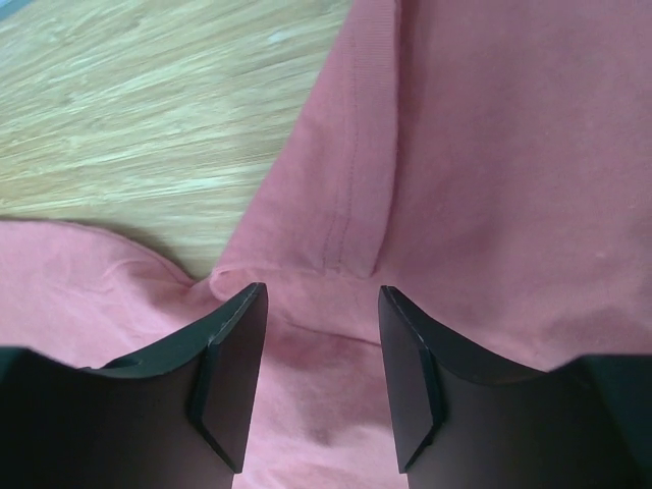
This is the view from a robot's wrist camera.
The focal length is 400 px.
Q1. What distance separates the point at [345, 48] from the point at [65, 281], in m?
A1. About 0.251 metres.

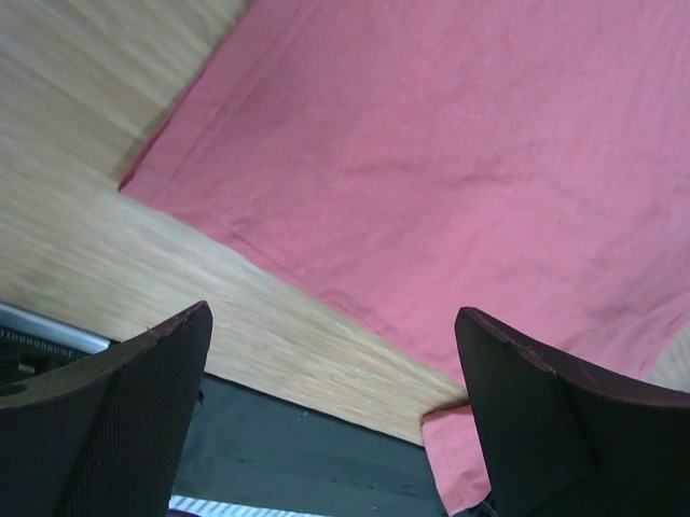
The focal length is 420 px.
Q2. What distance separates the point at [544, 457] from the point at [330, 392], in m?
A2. About 0.251 metres.

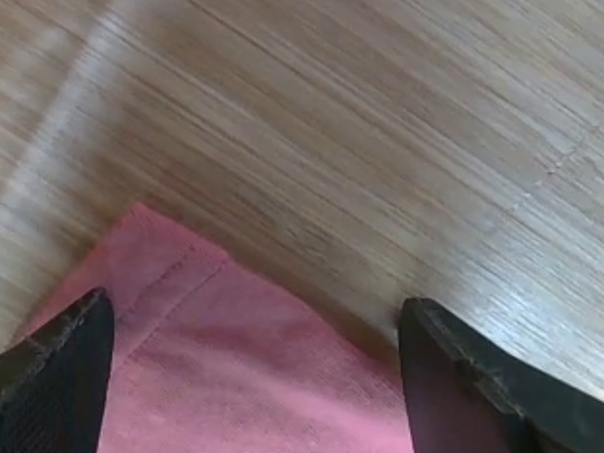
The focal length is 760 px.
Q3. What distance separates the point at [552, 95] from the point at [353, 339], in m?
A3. About 0.061 metres.

